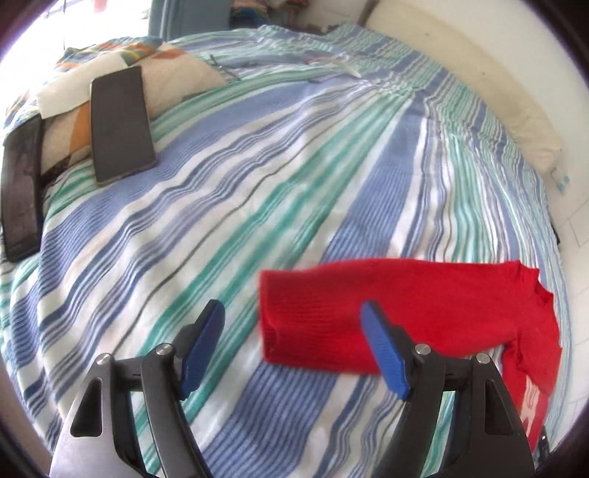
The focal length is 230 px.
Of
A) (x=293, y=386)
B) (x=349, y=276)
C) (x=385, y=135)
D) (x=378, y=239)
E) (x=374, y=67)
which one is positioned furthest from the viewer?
(x=374, y=67)

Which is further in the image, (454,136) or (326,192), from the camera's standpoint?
(454,136)

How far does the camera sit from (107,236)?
125 millimetres

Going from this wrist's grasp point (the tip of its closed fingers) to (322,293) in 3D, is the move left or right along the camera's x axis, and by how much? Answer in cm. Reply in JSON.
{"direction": "right", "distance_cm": 2.2}

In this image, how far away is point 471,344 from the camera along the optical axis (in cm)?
14.9

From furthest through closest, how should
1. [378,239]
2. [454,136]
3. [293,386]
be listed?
[454,136], [378,239], [293,386]

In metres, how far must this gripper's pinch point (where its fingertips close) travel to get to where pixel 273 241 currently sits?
0.05

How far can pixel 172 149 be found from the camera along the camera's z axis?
0.19 metres

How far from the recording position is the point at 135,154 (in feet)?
0.57

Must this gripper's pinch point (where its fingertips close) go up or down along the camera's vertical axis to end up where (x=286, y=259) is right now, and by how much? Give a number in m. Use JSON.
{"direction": "up", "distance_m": 0.024}

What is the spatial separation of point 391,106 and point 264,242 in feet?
1.54

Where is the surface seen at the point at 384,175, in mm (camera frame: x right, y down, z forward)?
(111, -82, 246)

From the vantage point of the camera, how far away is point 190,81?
0.22 m

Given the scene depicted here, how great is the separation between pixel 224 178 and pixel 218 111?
0.12m

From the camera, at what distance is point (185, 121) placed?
0.703 feet

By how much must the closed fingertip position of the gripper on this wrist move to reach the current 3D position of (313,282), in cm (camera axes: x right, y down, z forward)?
(1.5, -0.8, 2.4)

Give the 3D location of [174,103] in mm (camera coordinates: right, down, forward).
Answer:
(-146, -177, 217)

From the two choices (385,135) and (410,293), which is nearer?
(410,293)

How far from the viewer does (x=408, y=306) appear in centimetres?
16.1

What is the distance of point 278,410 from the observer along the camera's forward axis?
0.11 meters

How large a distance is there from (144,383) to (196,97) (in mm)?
309

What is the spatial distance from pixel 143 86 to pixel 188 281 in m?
0.25

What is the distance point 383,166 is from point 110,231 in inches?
11.50

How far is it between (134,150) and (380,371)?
0.951 ft

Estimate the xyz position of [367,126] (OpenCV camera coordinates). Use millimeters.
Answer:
(119, -183, 305)

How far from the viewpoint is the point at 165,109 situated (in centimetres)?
21.2
